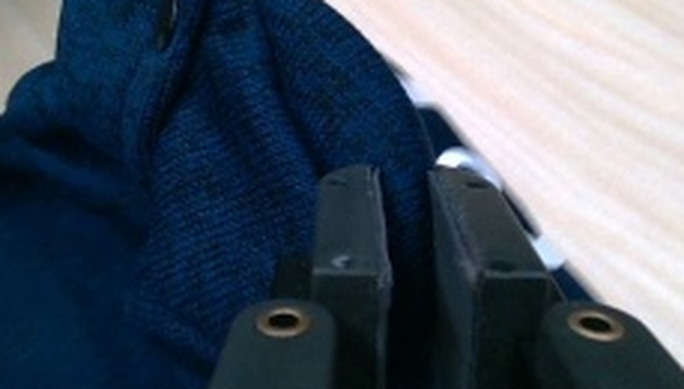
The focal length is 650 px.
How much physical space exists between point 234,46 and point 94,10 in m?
0.043

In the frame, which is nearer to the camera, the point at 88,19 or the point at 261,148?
the point at 261,148

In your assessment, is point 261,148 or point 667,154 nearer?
point 261,148

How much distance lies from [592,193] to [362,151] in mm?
144

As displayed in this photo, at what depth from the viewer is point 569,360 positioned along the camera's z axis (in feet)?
0.201

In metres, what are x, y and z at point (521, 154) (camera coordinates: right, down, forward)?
(0.063, -0.014, 0.230)

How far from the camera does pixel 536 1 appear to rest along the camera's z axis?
0.912ft

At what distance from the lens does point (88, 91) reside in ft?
0.448

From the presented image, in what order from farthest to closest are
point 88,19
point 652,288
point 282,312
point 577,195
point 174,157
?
point 577,195 → point 652,288 → point 88,19 → point 174,157 → point 282,312

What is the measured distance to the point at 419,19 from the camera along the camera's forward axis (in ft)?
0.896

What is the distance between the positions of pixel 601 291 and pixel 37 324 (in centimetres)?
16.5

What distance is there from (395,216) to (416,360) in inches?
0.82

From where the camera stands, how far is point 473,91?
0.248 metres

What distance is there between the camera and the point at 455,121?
240 mm

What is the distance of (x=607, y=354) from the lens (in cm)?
6.2

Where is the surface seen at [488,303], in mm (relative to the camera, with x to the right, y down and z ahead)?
(16, 12, 70)

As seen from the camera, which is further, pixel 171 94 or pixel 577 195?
pixel 577 195

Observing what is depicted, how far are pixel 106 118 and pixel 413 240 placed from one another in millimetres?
73

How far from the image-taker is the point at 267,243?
10.1cm

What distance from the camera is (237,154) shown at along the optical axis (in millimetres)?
111

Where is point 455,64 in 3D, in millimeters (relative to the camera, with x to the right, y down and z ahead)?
(45, -52, 257)

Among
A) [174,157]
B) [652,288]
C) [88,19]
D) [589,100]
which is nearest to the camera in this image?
[174,157]

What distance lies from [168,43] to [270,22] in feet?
0.065
